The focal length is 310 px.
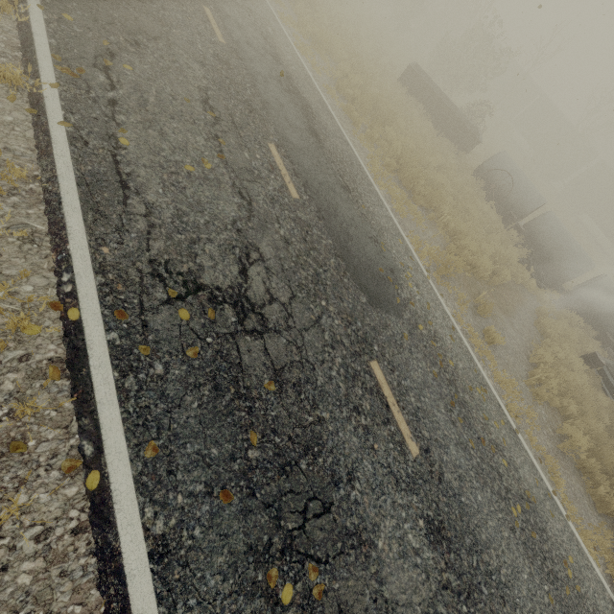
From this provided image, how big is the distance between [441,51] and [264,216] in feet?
97.1

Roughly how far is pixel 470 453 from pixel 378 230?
16.5ft

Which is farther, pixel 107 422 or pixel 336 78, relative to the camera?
pixel 336 78

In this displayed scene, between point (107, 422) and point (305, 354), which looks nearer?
point (107, 422)

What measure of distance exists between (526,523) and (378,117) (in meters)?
13.2

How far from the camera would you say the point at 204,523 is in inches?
112

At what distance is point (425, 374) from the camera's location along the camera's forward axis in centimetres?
570

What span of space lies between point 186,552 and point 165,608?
365mm

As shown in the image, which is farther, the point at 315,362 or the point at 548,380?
the point at 548,380

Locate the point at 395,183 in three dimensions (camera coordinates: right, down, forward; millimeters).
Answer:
(2929, -4069, 10133)

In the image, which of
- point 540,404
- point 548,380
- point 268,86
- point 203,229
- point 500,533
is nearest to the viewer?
point 203,229

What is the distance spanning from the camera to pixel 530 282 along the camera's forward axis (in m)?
13.5

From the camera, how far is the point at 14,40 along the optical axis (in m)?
4.46

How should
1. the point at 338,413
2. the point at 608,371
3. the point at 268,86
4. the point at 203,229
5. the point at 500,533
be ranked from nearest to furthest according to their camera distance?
the point at 338,413 < the point at 203,229 < the point at 500,533 < the point at 268,86 < the point at 608,371

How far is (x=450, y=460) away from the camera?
4953 millimetres

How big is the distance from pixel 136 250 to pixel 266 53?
8.42m

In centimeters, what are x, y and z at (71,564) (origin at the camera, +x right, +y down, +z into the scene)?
(-184, 201, 239)

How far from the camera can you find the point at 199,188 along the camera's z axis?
4.80 metres

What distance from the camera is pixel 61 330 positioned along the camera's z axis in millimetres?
3078

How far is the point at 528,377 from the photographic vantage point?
884 centimetres

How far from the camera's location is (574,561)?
18.4 ft

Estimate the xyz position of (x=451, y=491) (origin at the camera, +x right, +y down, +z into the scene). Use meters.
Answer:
(2.18, 2.79, 4.64)
